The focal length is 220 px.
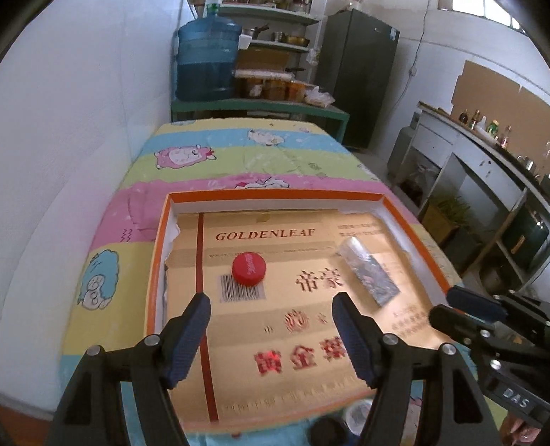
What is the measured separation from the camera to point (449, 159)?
93.1 centimetres

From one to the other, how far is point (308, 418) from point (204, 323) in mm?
107

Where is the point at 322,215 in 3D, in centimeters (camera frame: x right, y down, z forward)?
(6.2, -1.0, 28.4)

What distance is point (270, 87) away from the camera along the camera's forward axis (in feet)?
2.80

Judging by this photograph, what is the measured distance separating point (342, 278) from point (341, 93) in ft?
6.51

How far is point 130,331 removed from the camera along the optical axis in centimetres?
13.5

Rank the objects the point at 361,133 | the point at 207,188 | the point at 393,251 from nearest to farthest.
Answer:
the point at 393,251 → the point at 207,188 → the point at 361,133

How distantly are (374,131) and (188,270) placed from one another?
248.6 centimetres

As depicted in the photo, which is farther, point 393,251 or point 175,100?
point 175,100

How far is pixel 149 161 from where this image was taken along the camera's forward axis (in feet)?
1.15

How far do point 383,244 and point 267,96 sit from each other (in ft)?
2.91

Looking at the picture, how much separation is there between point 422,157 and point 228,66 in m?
1.29

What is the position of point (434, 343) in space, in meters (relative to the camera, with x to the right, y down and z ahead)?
(0.173, 0.124, 0.159)

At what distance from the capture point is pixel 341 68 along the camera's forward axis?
58.66 inches

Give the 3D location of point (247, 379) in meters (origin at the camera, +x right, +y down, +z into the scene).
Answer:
(-0.020, 0.113, 0.128)

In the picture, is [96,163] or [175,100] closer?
[96,163]

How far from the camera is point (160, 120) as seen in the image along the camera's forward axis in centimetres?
57.7

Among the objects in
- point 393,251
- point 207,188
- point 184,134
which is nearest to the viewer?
point 393,251

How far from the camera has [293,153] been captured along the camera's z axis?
1.435ft

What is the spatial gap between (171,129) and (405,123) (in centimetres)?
209.2

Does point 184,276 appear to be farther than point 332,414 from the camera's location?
Yes

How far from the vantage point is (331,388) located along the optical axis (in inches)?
5.03

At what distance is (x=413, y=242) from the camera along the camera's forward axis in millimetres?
245
